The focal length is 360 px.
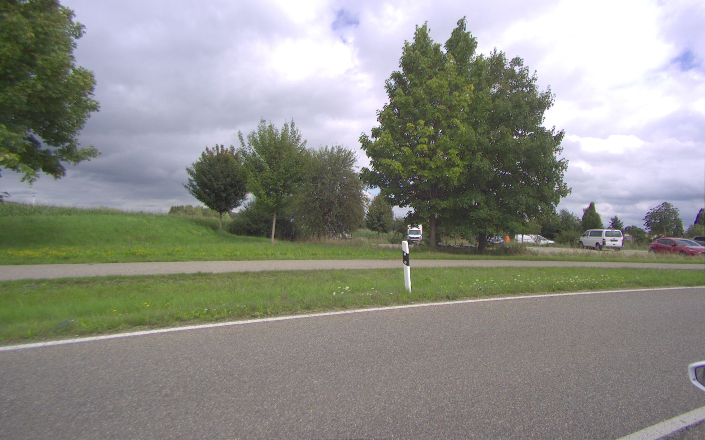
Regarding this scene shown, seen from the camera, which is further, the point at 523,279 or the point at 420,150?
the point at 420,150

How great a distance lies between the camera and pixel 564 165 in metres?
16.3

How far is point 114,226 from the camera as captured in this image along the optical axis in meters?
17.4

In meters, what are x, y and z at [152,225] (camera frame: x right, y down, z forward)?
(-10.73, 0.14, 19.14)

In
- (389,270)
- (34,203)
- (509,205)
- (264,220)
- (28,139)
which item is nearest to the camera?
(389,270)

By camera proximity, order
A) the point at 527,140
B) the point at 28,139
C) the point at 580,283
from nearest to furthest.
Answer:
the point at 580,283 < the point at 28,139 < the point at 527,140

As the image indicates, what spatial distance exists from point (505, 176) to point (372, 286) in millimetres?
12276

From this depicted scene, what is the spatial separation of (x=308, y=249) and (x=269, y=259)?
4.45 m

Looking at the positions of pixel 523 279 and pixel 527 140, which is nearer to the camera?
pixel 523 279

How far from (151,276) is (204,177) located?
21.4 meters

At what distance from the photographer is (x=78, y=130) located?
39.8 feet

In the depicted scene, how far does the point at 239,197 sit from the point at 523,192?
69.4 ft

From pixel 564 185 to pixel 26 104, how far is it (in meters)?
22.8

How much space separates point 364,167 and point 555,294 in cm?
1324

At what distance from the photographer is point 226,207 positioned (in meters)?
29.5

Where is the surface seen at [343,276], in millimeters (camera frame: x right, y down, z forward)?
(-296, 1286, 9032)

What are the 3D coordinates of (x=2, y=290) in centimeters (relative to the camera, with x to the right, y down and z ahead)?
(-575, 107, 589)

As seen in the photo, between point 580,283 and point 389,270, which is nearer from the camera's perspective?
point 580,283

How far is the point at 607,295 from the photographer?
7.20m

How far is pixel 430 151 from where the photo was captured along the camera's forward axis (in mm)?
18931

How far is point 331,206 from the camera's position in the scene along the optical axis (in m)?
28.4

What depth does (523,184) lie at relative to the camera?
19.6 meters

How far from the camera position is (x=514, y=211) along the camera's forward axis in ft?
58.3
